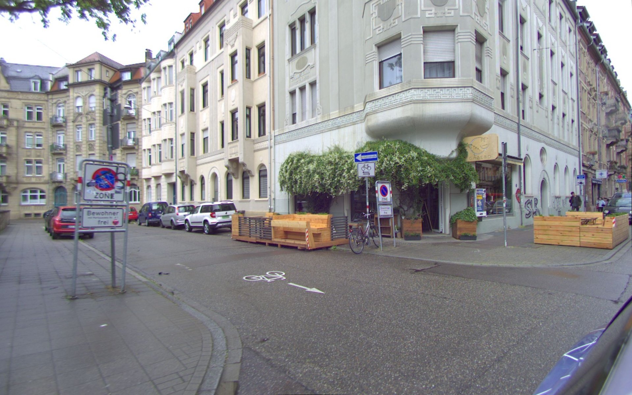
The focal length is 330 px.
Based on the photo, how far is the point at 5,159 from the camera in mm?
43068

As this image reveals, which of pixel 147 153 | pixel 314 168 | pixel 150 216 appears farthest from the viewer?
pixel 147 153

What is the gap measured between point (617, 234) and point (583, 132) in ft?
73.9

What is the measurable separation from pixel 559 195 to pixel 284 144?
59.0 ft

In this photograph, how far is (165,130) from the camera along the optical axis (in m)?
32.4

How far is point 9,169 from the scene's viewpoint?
43.0 meters

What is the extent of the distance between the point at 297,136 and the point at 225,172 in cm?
863

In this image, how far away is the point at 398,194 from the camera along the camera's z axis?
1261cm

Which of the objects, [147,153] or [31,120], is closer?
[147,153]

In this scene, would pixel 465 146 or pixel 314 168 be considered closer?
pixel 465 146

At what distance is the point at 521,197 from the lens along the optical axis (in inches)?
645

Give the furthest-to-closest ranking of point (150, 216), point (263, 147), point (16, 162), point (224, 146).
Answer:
point (16, 162), point (150, 216), point (224, 146), point (263, 147)

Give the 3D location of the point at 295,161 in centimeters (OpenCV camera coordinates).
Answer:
(-80, -148, 1570)

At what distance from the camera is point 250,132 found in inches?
817

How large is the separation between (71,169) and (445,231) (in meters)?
46.5

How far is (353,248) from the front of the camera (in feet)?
31.8

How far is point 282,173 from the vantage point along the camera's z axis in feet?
53.4

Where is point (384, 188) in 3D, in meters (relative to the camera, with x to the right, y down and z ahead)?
(2.33, -0.16, 10.53)

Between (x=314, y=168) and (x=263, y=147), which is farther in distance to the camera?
(x=263, y=147)

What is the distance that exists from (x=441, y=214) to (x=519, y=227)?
5444 mm

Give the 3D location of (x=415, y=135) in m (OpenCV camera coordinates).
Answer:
(3.81, -2.04, 11.94)

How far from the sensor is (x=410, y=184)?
1126 centimetres

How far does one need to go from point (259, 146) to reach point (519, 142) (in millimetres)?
14225
